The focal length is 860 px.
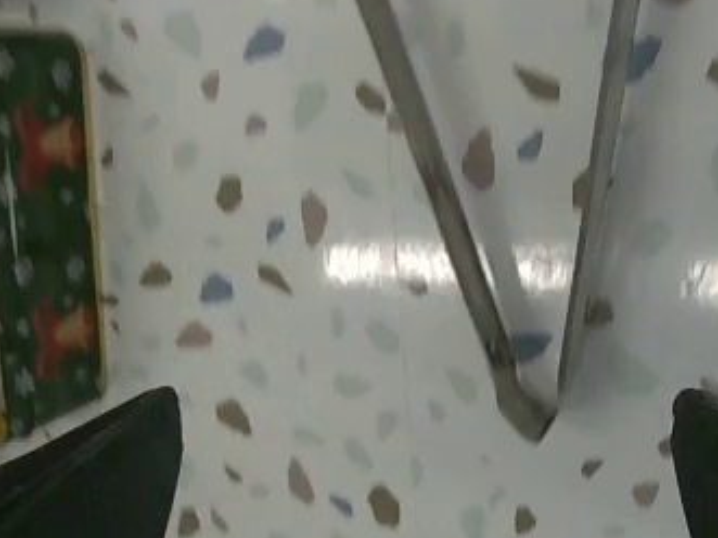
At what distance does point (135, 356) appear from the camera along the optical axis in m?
0.403

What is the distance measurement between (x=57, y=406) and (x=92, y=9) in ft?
0.559

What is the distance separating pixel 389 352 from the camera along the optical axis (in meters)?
0.332

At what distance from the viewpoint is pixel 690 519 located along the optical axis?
0.135m

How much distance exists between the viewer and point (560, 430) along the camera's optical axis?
301mm

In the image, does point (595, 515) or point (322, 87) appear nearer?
point (595, 515)

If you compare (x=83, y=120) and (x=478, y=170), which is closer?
(x=478, y=170)

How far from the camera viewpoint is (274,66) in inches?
13.09

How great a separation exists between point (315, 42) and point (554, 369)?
5.83 inches

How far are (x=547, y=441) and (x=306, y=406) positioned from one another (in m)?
0.105

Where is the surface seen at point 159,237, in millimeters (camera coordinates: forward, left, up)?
(380, 86, 13)

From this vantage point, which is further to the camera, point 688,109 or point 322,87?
point 322,87

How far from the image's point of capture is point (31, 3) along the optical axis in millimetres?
384

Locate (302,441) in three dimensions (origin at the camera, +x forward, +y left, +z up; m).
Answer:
(0.363, 0.024, -0.073)

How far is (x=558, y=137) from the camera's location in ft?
0.922

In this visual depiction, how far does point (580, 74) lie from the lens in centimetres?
27.3

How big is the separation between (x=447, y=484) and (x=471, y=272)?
3.42 inches
